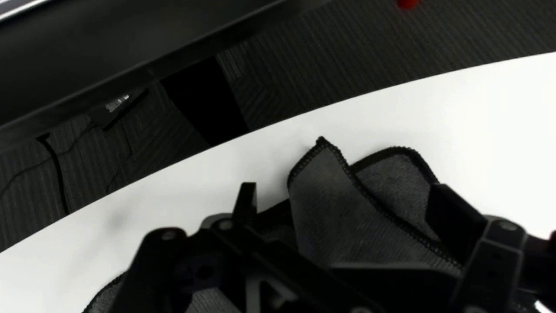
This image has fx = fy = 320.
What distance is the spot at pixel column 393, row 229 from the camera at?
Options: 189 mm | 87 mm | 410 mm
189 mm
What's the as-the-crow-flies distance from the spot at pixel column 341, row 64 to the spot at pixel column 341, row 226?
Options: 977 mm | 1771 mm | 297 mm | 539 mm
977 mm
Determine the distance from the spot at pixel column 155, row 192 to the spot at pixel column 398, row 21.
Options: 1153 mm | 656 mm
1153 mm
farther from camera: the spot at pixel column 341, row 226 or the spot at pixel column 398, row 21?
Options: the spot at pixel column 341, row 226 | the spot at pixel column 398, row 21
the spot at pixel column 398, row 21
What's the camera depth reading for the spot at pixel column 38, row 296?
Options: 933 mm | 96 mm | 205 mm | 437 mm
205 mm
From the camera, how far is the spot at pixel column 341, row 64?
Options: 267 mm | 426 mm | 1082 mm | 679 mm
1082 mm
